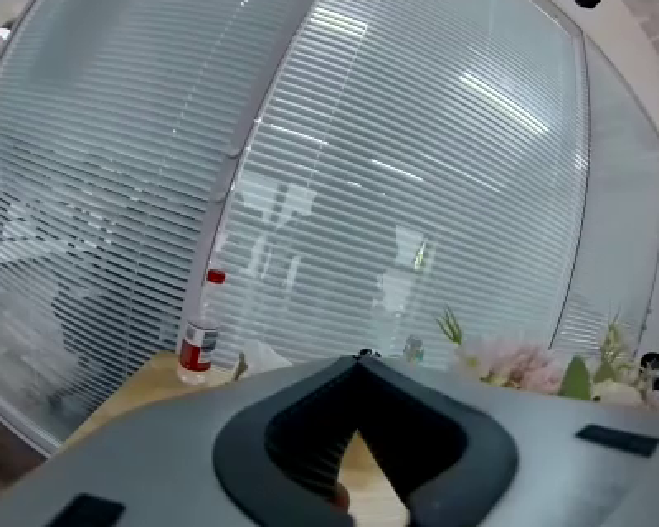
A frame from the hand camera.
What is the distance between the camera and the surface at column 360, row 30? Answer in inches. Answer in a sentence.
The camera sees the surface at column 360, row 30 at a depth of 18.5 in.
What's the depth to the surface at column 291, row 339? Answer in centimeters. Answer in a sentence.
Relative to the camera, the surface at column 291, row 339 sits at a depth of 56.1 cm.
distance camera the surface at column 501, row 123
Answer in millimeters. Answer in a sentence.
Along the camera's viewing axis, the surface at column 501, row 123 is 537 mm out.
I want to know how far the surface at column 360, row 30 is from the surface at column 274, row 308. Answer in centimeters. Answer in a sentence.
The actual distance between the surface at column 360, row 30 and the surface at column 274, row 308 is close to 71.3 cm.
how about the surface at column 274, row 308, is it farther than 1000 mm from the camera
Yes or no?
no
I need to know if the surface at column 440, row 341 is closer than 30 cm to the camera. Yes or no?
no
